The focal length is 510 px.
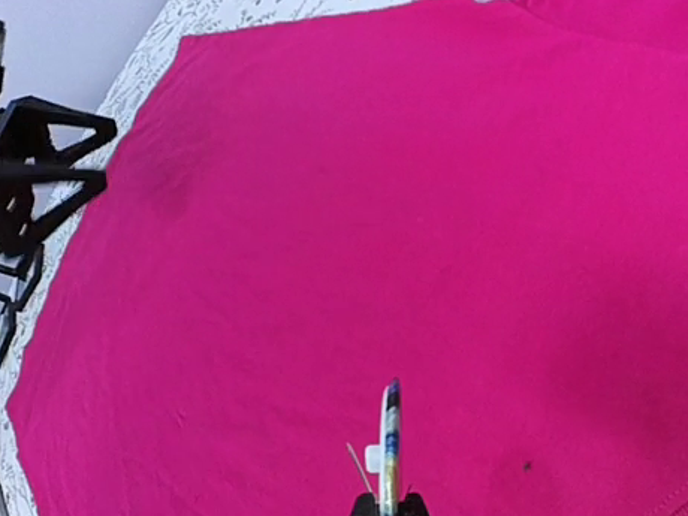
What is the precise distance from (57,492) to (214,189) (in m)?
0.277

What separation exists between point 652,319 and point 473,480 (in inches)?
3.13

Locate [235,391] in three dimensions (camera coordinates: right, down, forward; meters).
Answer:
(-0.055, 0.067, 0.247)

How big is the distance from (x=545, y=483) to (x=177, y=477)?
7.74 inches

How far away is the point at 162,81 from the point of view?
0.523 m

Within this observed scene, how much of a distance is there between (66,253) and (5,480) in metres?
0.262

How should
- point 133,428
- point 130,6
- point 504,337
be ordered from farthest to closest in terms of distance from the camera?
point 130,6
point 133,428
point 504,337

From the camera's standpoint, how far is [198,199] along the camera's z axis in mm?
348

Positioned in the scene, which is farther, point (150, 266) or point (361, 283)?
point (150, 266)

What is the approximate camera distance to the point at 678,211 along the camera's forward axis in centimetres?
14.4

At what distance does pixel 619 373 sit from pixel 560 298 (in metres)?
0.034

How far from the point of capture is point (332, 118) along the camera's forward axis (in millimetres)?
284

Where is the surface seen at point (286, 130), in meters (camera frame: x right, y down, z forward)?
(-0.036, -0.079, 0.311)

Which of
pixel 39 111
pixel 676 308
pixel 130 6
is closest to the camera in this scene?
pixel 676 308

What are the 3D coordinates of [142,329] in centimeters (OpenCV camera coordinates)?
(-13.8, 4.9, 33.0)

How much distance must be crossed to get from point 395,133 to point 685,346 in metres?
0.167

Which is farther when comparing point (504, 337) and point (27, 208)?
point (27, 208)

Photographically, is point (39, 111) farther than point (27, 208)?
Yes

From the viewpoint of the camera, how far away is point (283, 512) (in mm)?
200

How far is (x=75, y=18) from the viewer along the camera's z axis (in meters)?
0.667

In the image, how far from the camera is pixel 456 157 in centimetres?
21.6

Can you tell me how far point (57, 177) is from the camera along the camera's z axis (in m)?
0.289

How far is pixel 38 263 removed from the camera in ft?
1.846
